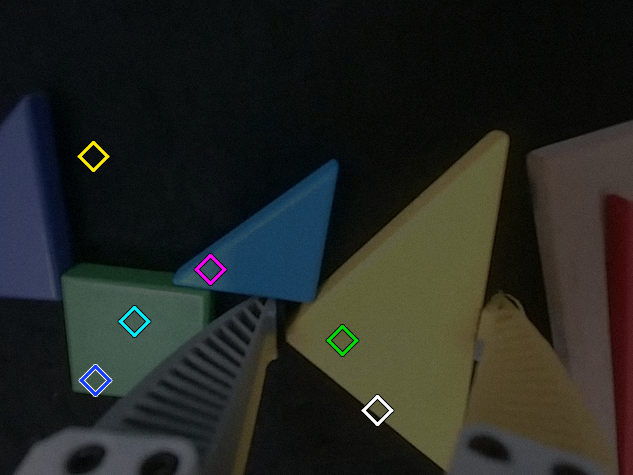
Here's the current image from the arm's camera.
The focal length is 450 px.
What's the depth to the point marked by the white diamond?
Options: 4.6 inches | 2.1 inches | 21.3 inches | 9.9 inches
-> 4.6 inches
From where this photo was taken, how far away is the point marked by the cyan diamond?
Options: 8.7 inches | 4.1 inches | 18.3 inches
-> 4.1 inches
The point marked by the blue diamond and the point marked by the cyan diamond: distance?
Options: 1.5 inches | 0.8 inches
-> 0.8 inches
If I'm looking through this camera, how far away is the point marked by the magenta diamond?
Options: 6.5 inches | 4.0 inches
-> 4.0 inches
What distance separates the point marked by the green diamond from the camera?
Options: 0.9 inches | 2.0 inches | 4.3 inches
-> 4.3 inches
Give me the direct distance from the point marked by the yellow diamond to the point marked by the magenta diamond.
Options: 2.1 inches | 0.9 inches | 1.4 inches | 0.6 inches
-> 1.4 inches
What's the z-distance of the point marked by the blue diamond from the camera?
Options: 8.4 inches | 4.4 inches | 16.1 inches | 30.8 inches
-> 4.4 inches
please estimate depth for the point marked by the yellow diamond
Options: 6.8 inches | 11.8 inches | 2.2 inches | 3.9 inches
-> 3.9 inches
